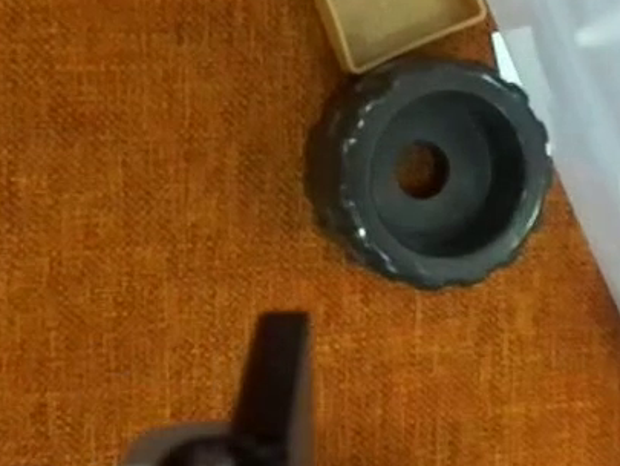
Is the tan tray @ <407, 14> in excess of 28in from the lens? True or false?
false
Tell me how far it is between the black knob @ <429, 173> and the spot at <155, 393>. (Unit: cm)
9.4cm
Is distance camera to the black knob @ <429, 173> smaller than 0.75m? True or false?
true
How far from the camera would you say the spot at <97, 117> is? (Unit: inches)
11.5in
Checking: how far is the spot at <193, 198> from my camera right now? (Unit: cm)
30.1cm
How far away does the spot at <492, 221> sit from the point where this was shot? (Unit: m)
0.294m
